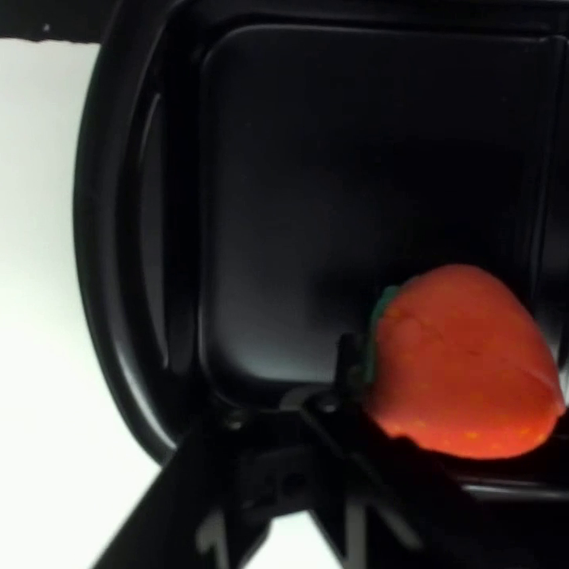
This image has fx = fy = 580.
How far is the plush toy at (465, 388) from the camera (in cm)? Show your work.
Real size ≈ 5.4 cm
Endpoints: (465, 265), (465, 457)
Size in the image = 457 - 265 = 192 px
Depth = focal length × real size / size in the image = 580 × 5.4 / 192 = 16.3 cm
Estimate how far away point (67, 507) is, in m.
0.213
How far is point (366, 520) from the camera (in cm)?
10.2
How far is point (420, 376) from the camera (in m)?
0.155
